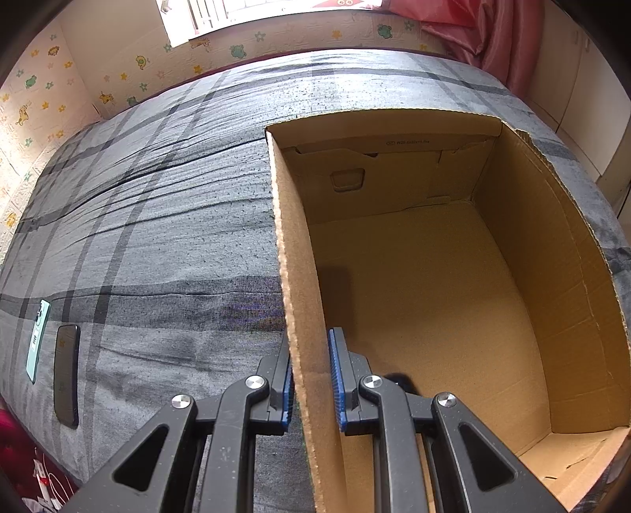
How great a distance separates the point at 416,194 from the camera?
218 millimetres

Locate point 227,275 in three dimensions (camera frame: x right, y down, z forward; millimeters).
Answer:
(-82, 3, 231)

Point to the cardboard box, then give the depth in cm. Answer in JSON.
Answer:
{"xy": [299, 299], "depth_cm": 10.0}

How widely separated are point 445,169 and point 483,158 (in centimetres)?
4.9

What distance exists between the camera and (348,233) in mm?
230

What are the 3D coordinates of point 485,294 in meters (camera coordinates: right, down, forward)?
(0.165, 0.020, 0.186)

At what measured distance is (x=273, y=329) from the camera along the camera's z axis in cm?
20.0

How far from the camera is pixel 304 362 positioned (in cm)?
8.3

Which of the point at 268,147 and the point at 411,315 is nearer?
the point at 268,147

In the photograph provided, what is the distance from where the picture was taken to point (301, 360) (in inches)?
3.19

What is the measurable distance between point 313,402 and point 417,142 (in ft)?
0.642

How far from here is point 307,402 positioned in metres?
0.072

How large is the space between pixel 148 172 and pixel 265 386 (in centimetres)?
47.2

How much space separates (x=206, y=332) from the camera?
0.670 feet

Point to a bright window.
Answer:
(221, 12)

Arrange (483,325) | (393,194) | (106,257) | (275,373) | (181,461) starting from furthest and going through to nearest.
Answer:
(106,257)
(393,194)
(483,325)
(275,373)
(181,461)

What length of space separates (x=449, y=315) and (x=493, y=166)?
0.158 metres

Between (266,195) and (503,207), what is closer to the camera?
(503,207)

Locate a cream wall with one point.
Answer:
(98, 71)

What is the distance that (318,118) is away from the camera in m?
0.144
